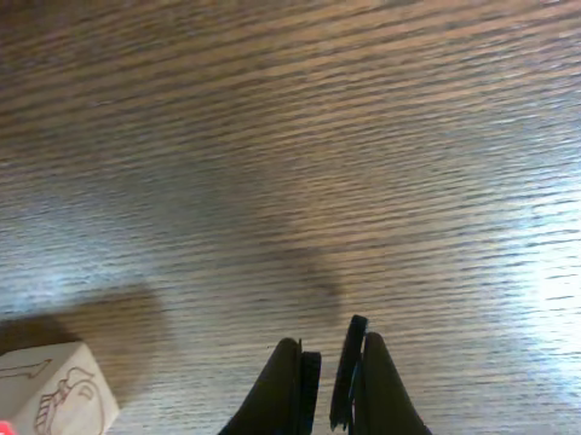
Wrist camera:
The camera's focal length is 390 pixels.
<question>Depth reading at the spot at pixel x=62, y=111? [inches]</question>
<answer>The range from the camera to the spot at pixel x=62, y=111 is 3.9 inches.</answer>
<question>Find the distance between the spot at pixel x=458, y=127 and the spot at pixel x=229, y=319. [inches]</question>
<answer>The distance of the spot at pixel x=458, y=127 from the spot at pixel x=229, y=319 is about 3.2 inches.</answer>
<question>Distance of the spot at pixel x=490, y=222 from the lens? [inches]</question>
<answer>From the viewpoint of this photo, the spot at pixel x=490, y=222 is 3.7 inches away.</answer>
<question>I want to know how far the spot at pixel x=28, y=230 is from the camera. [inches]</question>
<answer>The spot at pixel x=28, y=230 sits 4.5 inches from the camera.</answer>
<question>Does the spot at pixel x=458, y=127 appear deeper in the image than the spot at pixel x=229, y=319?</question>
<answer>no</answer>
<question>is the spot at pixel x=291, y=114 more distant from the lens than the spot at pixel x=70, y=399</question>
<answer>no</answer>
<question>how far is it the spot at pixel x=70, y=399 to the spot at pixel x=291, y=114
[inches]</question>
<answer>Straight-line distance, the spot at pixel x=70, y=399 to the spot at pixel x=291, y=114: 4.1 inches.</answer>
